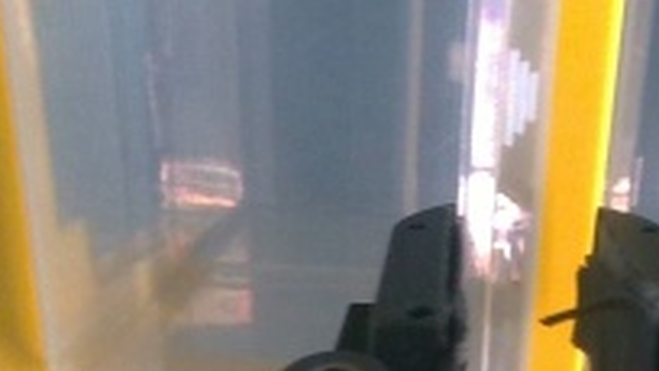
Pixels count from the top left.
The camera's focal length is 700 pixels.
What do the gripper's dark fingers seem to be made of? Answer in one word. Plastic
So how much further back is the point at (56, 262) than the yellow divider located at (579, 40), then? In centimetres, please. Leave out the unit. 4.5
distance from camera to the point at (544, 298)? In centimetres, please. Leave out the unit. 9.4
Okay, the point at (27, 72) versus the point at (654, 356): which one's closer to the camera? point at (654, 356)
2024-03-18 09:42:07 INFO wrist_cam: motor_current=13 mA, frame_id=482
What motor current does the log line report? The log line reports a motor current of 13 mA.
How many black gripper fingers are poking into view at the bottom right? Two
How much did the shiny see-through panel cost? Can't tell from the photo
